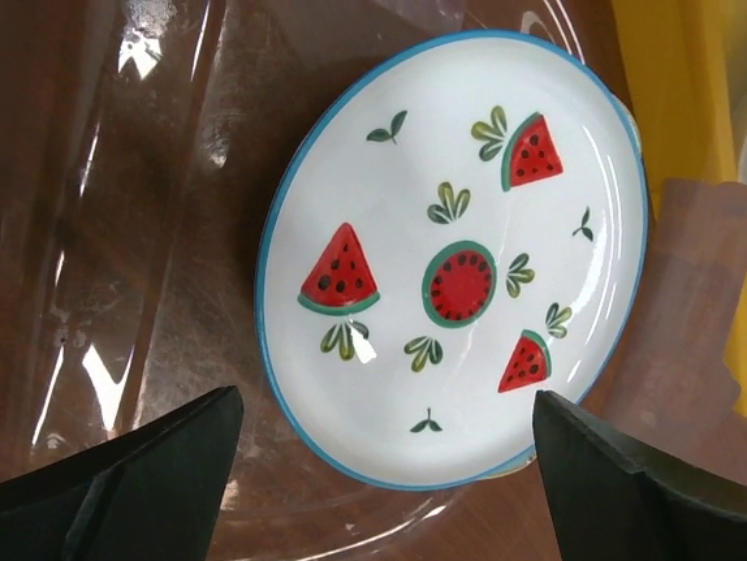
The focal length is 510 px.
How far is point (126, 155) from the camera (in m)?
0.190
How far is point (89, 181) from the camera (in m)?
0.188
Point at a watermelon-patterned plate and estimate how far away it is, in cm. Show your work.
Location: (452, 250)
Opposite edges: (344, 471), (556, 48)
Apparent size = sqrt((556 - 344)^2 + (471 - 48)^2) = 473 px
True size ≈ 20.2 cm
Distance from the camera = focal length * true size / apparent size = 510 * 20.2 / 473 = 21.8 cm
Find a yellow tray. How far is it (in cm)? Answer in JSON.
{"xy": [692, 52], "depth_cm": 23.6}
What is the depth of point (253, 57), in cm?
20.0
